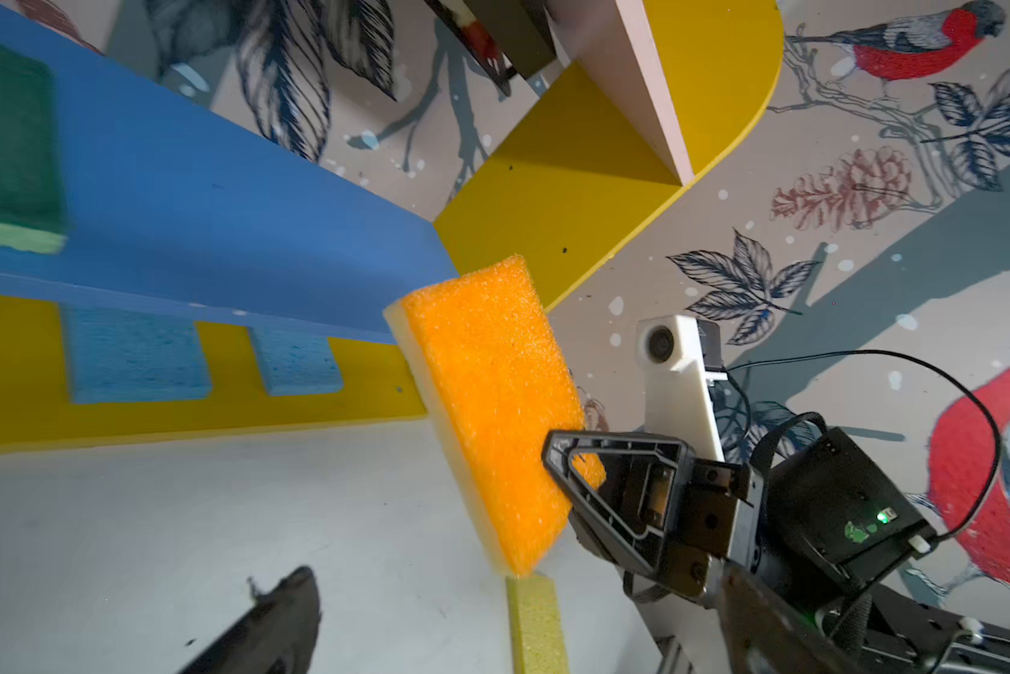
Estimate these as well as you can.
(1) Is the orange sponge @ 468,325 at a smaller or larger distance from the camera than the yellow sponge @ 537,628? Say closer or farther.
Solution: Closer.
(2) vertically in the picture, does the yellow sponge @ 537,628 go down or up to reach the orange sponge @ 468,325?
Solution: Up.
